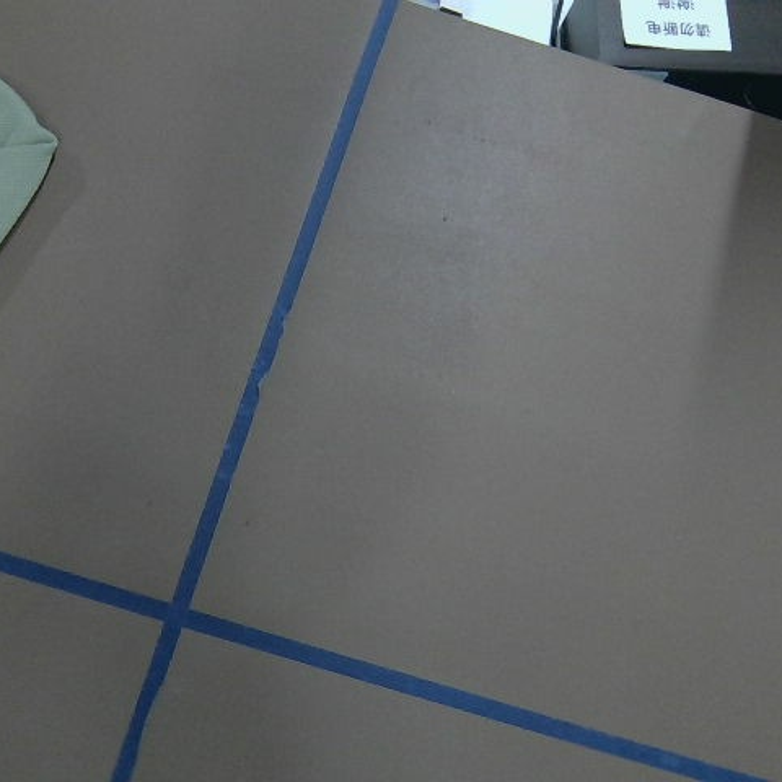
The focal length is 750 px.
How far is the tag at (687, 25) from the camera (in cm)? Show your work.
Real size ≈ 7.9 cm
Endpoints: (623, 25), (729, 25)
Size in pixels = 729 - 623 = 106 px
Distance = focal length · real size / size in pixels = 750 · 7.9 / 106 = 55.9 cm
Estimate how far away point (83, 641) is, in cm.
39.7
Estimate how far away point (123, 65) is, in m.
0.459
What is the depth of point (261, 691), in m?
0.400
